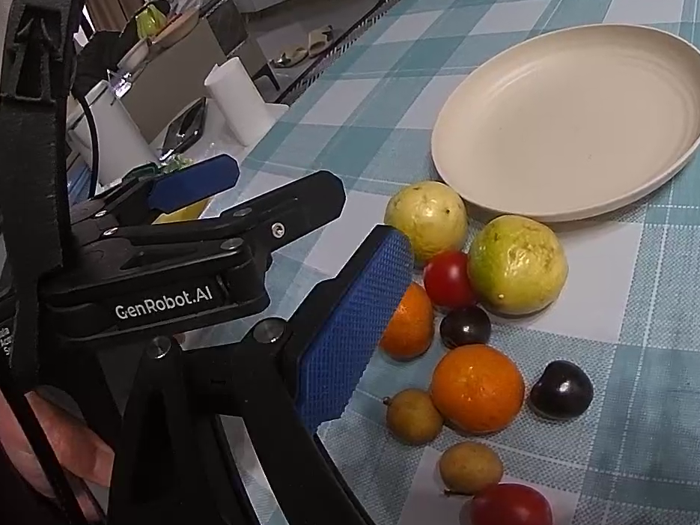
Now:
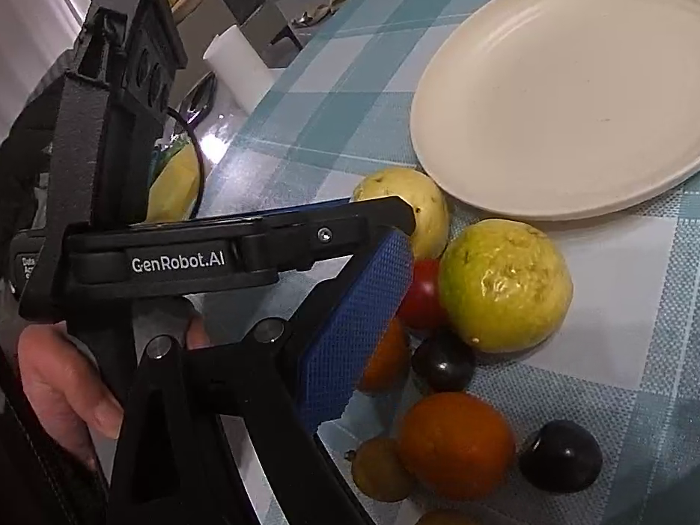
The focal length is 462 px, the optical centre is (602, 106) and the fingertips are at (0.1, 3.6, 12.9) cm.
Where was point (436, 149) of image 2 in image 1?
[454, 170]
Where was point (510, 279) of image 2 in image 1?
[528, 252]
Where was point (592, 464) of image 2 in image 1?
[585, 395]
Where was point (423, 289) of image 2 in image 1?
[449, 271]
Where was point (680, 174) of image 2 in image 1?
[643, 188]
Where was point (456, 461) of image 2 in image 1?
[478, 399]
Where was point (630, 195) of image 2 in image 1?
[607, 202]
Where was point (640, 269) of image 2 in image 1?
[615, 258]
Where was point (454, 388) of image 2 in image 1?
[477, 342]
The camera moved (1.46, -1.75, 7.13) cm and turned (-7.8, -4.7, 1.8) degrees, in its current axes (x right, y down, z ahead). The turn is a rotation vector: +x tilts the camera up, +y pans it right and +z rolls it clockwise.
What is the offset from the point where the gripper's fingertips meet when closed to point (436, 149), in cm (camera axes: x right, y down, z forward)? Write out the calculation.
Same point in image 1: (454, 170)
Lens distortion: small
With the camera's turn undone = (454, 170) rotated by (7.8, 4.7, -1.8) degrees = (497, 110)
Parallax in x = 497 - 436 = 61 px
Pixels from centre = 497 - 602 = -105 px
Depth = (focal length · move right - pixels from centre · move ahead) / parallax = (462 · 1.46 - (-105) · 7.13) / 61 = (674.52 - (-748.65)) / 61 = 1423.17 / 61 = 23.3 cm
Right of the camera ≈ -8.8 cm
Down from the camera ≈ 2.2 cm
Offset = (right, down, depth) - fingertips = (-8.8, 2.2, 23.3) - (0.1, 3.6, 12.9) = (-8.9, -1.4, 10.4) cm
Between the fingers? no
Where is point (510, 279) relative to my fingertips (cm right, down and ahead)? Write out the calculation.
Same point in image 1: (528, 252)
Lens distortion: small
With the camera's turn undone = (528, 252) rotated by (7.8, 4.7, -1.8) degrees = (572, 186)
Parallax in y = 186 - 279 = -93 px
Pixels from centre = 186 - 106 = 80 px
Depth = (focal length · move down - pixels from centre · move ahead) / parallax = (462 · (-1.75) - 80 · 7.13) / (-93) = (-808.5 - 570.4) / (-93) = -1378.9 / (-93) = 14.8 cm
Right of the camera ≈ -3.1 cm
Down from the camera ≈ 5.9 cm
Offset = (right, down, depth) - fingertips = (-3.1, 5.9, 14.8) - (0.1, 3.6, 12.9) = (-3.2, 2.3, 1.9) cm
Between the fingers? no
